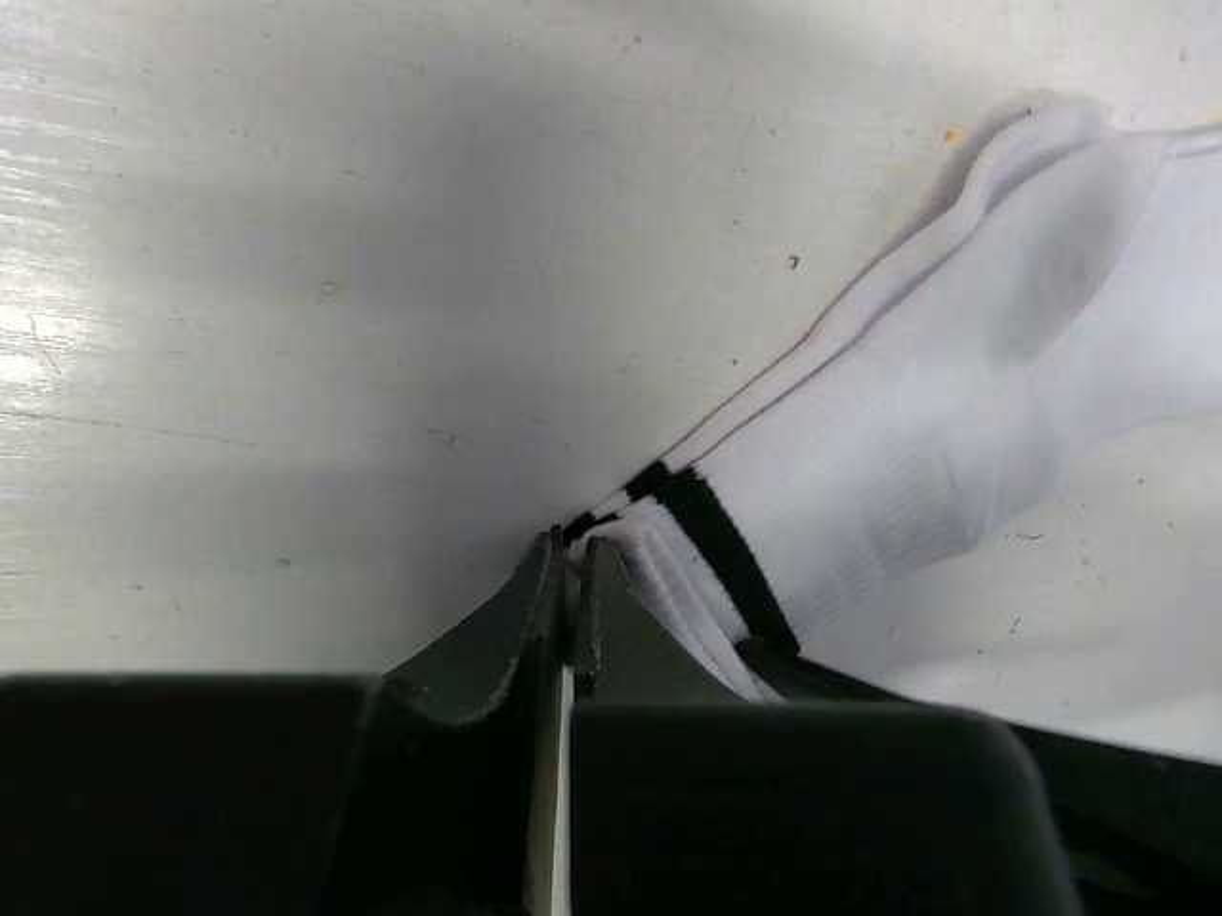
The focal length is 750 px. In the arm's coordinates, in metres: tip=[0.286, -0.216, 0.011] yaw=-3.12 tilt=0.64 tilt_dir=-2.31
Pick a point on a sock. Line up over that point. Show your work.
Sock: pixel (1066, 329)
Going straight down, the gripper lands at: (568, 539)
Error right in the picture: about 0.133 m
Error up in the picture: about 0.032 m
Picture right, in the arm's axes = (cos(yaw), sin(yaw)) = (cos(-3.12), sin(-3.12)) = (-1.000, -0.022)
Picture up, in the arm's axes = (-sin(yaw), cos(yaw)) = (0.022, -1.000)
Move = error right * picture right + error up * picture up = 0.133 * (-1.000, -0.022) + 0.032 * (0.022, -1.000) = (-0.132, -0.035) m
Target = tip + move = (0.286, -0.216) + (-0.132, -0.035) = (0.154, -0.251) m
Length of the move = sqrt((-0.132)^2 + (-0.035)^2) = 0.137 m
Lined up already (within 0.02 m)? 0.137 >= 0.02, so no
